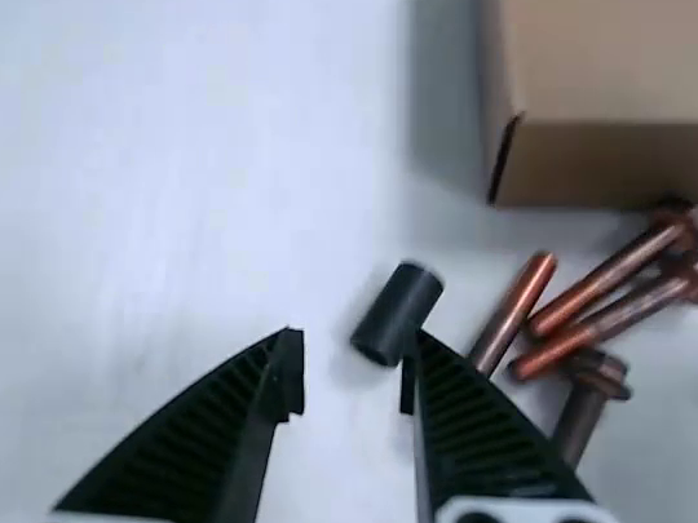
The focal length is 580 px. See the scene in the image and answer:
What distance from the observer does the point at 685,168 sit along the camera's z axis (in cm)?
19.7

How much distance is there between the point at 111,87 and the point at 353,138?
12.3cm

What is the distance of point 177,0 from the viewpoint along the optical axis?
12.15 inches

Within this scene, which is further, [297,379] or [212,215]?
[212,215]

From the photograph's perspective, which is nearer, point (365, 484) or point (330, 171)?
point (365, 484)

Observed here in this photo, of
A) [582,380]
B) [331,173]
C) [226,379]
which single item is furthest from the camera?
[331,173]

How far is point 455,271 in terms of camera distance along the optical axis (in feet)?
0.709

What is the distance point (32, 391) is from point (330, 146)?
0.147 metres

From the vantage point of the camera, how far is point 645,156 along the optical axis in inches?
7.59

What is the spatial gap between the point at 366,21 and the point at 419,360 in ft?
0.732

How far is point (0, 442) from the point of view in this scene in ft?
0.634

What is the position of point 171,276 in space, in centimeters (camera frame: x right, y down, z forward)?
(-6.8, 0.6, 22.2)

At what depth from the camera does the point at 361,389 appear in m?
0.196

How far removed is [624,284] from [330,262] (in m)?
0.104

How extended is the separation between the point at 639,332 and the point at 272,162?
6.06 inches

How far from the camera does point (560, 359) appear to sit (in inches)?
7.47

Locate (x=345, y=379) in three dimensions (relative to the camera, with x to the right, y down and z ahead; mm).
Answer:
(-1, 40, 198)

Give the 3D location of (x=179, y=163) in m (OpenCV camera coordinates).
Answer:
(-0.074, -0.043, 0.250)

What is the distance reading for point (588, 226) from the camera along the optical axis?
222 mm

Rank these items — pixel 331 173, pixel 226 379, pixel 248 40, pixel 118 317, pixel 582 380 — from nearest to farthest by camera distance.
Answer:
pixel 226 379 → pixel 582 380 → pixel 118 317 → pixel 331 173 → pixel 248 40

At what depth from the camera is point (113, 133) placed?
10.31 inches

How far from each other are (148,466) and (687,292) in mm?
176

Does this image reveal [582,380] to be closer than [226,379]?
No
